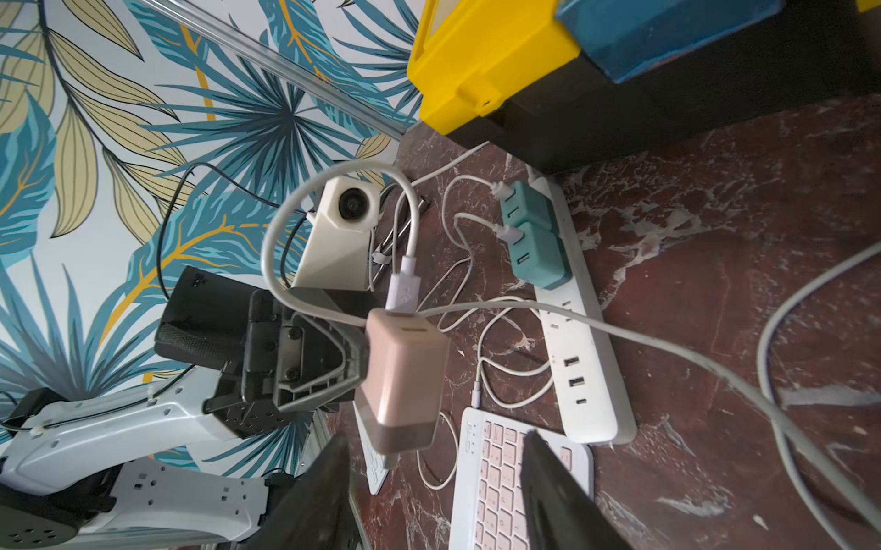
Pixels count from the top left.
If a level laser beam moves downward across the image from its top, which of the usb plug at 404,287 or the pink charger at 404,376 does it cross first? -> The usb plug
Taking the top-left corner as the origin, which would have the maximum y pixel coordinate, the pink charger at 404,376 or the usb plug at 404,287? -> The pink charger
